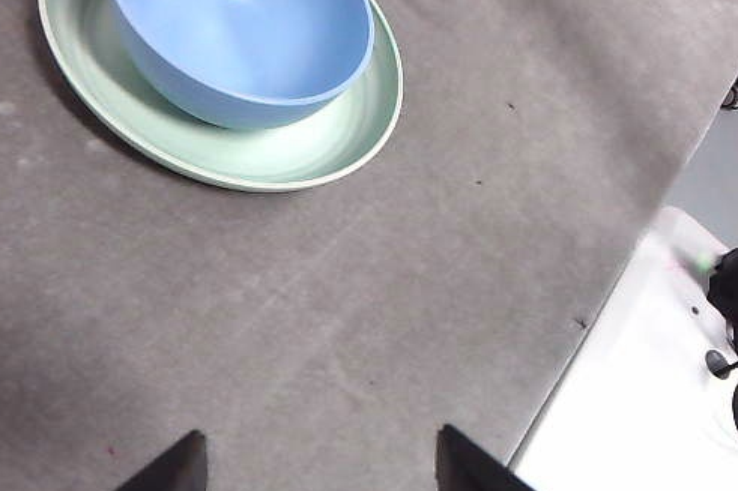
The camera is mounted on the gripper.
Direction to move the gripper sideways, toward the blue bowl at (247,17): left.
Gripper direction (vertical, image) to get closer to the blue bowl at (247,17): up.
Vertical direction in the photo, the green plate at (323,147) to the blue bowl at (247,17): up.
